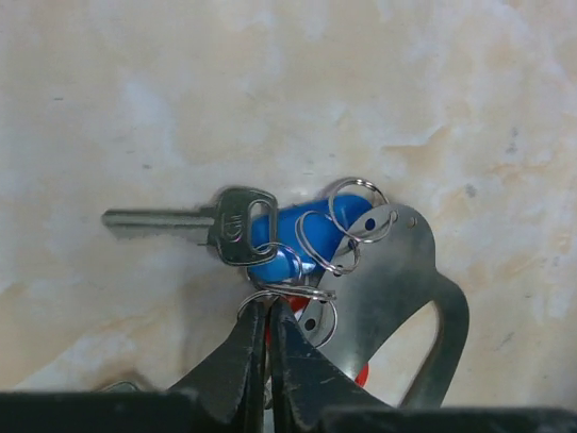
Taken left-right from the claw, the blue key at (349, 204) is located one inch to the right.
In this image, the silver key at (215, 226) sits on the gripper's left.
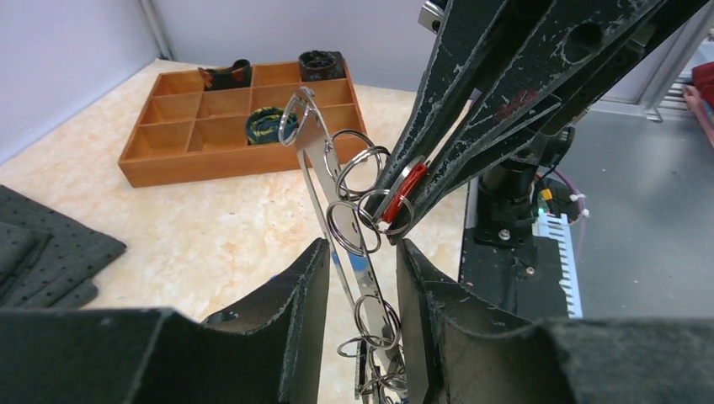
In this image, the thin red key tag sits on the gripper's right.
